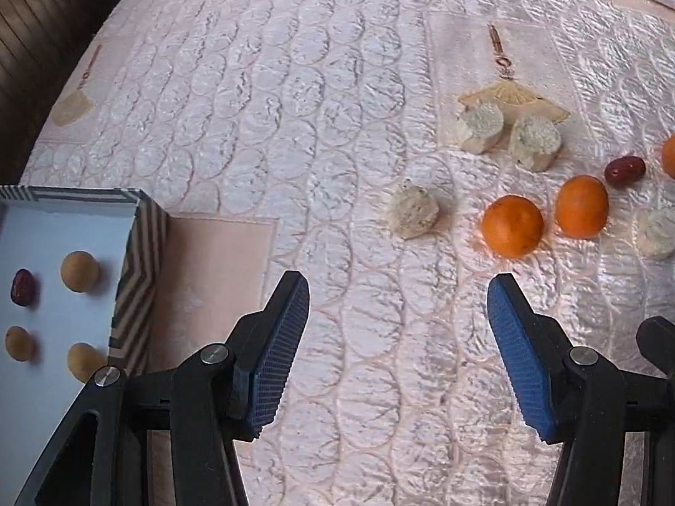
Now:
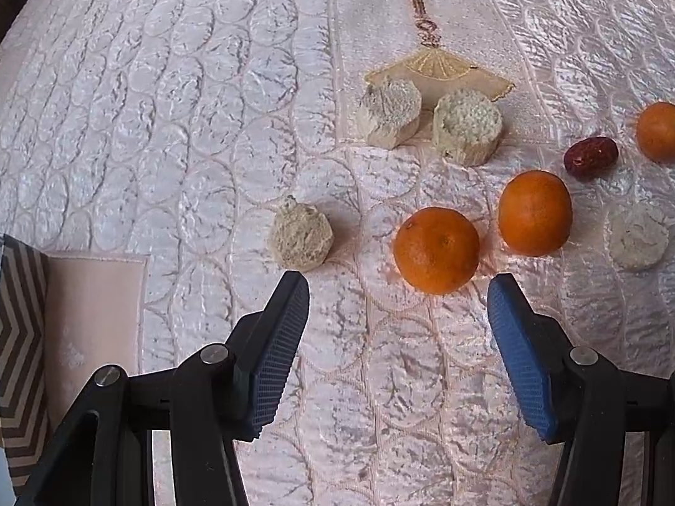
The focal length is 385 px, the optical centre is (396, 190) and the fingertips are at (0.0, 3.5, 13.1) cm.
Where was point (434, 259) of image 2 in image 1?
[512, 229]
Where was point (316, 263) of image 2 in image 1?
[424, 231]
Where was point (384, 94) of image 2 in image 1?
[476, 112]
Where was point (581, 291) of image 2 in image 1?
[613, 270]
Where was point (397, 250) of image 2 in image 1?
[482, 226]
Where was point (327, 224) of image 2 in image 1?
[434, 201]
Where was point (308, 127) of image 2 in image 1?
[415, 132]
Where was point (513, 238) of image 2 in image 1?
[565, 225]
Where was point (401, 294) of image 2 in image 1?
[483, 259]
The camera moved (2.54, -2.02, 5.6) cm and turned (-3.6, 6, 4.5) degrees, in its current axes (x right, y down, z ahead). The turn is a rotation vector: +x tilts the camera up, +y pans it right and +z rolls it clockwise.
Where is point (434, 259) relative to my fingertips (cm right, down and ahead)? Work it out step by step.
In image 1: (512, 229)
Lens distortion: small
With the camera's turn undone = (512, 229) rotated by (3.6, -6, -4.5) degrees = (471, 197)
Parallax in y = 197 − 259 = -62 px
Pixels from centre = 197 − 190 = 7 px
Depth = (focal length × move down − pixels from centre × move ahead) / parallax = (385 × (-2.02) − 7 × 5.6) / (-62) = (-777.7 − 39.2) / (-62) = -816.9 / (-62) = 13.2 cm
Right of the camera = (x − centre x) × depth / focal length = (434 − 396) × 13.2 / 385 = 1.3 cm
Down from the camera = (y − centre y) × depth / focal length = (259 − 190) × 13.2 / 385 = 2.4 cm
From the fingertips = (right, down, depth) − fingertips = (1.3, 2.4, 13.2) − (0.0, 3.5, 13.1) = (1.3, -1.1, 0.1) cm
Would closing now pinch that exact spot? maybe
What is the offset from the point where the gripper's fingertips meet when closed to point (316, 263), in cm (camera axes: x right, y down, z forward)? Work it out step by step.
In image 1: (424, 231)
Lens distortion: small
With the camera's turn undone = (424, 231) rotated by (3.6, -6, -4.5) degrees = (386, 206)
Parallax in x = 386 − 316 = 70 px
Pixels from centre = 386 − 396 = -10 px
Depth = (focal length × move right − pixels from centre × move ahead) / parallax = (385 × 2.54 − (-10) × 5.6) / 70 = (977.9 − (-56)) / 70 = 1033.9 / 70 = 14.8 cm
Right of the camera = (x − centre x) × depth / focal length = (316 − 396) × 14.8 / 385 = -3.1 cm
Down from the camera = (y − centre y) × depth / focal length = (263 − 190) × 14.8 / 385 = 2.8 cm
From the fingertips = (right, down, depth) − fingertips = (-3.1, 2.8, 14.8) − (0.0, 3.5, 13.1) = (-3.1, -0.7, 1.7) cm
Would closing now pinch that exact spot? no
